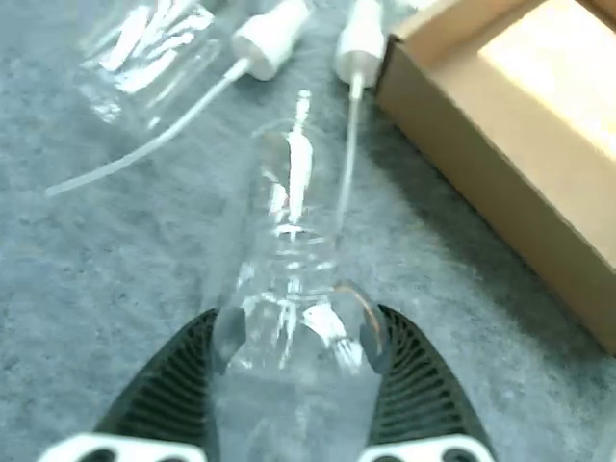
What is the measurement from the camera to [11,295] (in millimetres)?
166

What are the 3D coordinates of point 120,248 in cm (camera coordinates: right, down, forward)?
(-8.0, 0.7, 17.5)

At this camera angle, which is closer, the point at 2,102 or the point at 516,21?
the point at 2,102

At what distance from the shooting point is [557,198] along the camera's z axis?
0.20 metres

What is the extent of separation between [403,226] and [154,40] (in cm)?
14.7

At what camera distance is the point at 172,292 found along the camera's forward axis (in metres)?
0.17

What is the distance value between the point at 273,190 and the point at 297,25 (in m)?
0.08

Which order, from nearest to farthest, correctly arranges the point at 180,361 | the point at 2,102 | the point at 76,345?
the point at 180,361
the point at 76,345
the point at 2,102

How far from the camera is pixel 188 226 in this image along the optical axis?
7.12 inches

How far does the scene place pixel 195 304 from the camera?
17.1 centimetres

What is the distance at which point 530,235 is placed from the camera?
0.17 metres

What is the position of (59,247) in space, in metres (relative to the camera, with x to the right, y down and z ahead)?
(-0.103, 0.006, 0.173)

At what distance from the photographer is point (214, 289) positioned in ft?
0.57

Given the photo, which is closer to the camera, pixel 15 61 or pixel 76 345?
pixel 76 345

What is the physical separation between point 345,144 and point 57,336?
141 millimetres

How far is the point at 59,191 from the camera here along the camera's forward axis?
0.18 m

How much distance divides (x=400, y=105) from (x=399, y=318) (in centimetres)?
10.8

